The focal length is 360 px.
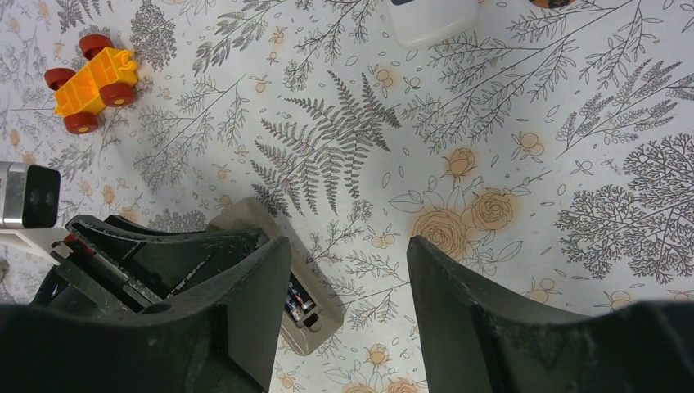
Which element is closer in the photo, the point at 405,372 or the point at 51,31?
the point at 405,372

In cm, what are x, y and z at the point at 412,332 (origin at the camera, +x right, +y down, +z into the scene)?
(4.9, 10.6, 28.3)

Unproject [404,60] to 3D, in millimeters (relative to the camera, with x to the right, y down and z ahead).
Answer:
(38, -99, 249)

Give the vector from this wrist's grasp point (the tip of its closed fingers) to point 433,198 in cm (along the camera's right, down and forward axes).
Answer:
(6.1, -2.0, 10.9)

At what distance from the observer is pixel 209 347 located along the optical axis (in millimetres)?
68

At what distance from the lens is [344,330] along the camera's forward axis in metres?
0.306

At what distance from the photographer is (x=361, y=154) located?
273 millimetres

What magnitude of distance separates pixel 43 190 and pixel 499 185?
12.36 inches

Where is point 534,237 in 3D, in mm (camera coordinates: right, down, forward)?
(124, 25, 237)

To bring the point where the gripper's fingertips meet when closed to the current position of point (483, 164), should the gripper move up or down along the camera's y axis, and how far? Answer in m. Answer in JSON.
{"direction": "up", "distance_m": 0.043}

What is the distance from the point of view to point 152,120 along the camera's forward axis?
347 millimetres

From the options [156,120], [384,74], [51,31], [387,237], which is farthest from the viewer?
[51,31]

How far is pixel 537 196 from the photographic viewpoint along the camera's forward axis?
232 mm

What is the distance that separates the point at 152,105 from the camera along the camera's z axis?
34.4 cm

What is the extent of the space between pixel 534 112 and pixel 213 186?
0.273 meters

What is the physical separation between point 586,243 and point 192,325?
0.800 ft

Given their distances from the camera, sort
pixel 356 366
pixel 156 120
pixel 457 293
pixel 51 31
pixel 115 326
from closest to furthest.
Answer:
pixel 115 326
pixel 457 293
pixel 356 366
pixel 156 120
pixel 51 31

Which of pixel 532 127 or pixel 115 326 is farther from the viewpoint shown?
pixel 532 127

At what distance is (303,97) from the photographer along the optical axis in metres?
0.283

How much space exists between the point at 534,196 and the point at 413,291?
0.462ft

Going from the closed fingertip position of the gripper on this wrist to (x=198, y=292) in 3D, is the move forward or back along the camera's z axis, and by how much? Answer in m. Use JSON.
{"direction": "back", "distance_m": 0.061}

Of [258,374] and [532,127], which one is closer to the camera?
[258,374]

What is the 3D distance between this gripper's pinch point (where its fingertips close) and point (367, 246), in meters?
0.137

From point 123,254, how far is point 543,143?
281mm

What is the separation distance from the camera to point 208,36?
0.307m

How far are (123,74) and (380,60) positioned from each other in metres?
0.244

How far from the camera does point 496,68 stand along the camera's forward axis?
0.228 metres
